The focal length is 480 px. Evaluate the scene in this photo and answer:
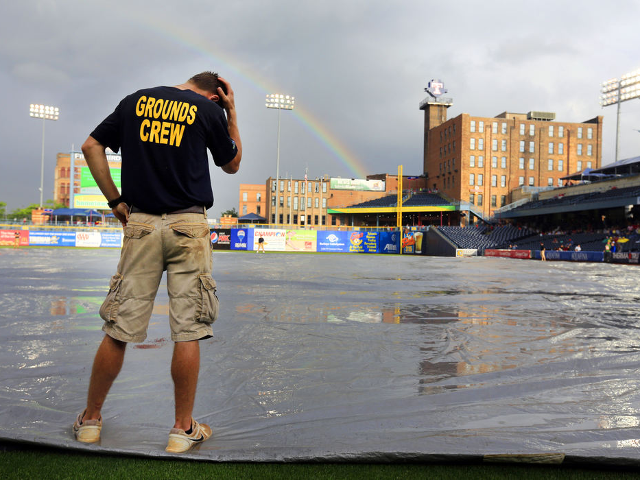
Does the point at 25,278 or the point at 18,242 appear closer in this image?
the point at 25,278

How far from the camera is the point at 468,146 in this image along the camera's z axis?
6433 centimetres

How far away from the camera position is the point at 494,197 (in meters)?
64.6

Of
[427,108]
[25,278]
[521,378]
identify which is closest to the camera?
[521,378]

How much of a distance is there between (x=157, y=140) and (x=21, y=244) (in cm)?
5232

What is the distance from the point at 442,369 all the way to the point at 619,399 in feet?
3.80

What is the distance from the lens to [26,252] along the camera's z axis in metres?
27.5

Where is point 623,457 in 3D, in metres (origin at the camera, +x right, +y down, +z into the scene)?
(1.31, 0.94, 2.05)

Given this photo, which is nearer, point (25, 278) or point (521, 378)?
point (521, 378)

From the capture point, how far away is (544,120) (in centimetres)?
6830

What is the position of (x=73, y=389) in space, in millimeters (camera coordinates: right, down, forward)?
(-1552, 938, 3035)

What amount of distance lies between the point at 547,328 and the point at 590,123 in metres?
73.9

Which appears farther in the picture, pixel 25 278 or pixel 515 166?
pixel 515 166

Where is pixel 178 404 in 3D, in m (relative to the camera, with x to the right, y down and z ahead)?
(-0.67, 0.78, 2.28)

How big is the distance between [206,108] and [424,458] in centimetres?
199

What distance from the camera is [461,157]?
64162 millimetres

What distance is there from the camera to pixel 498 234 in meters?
51.2

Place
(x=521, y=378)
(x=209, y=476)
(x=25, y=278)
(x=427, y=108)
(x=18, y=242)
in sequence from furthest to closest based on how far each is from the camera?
(x=427, y=108), (x=18, y=242), (x=25, y=278), (x=521, y=378), (x=209, y=476)

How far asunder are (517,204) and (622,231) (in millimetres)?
20685

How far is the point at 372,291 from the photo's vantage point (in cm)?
940

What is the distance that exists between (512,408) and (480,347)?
1.67 metres

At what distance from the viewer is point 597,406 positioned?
276cm

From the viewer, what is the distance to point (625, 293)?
9.82 m
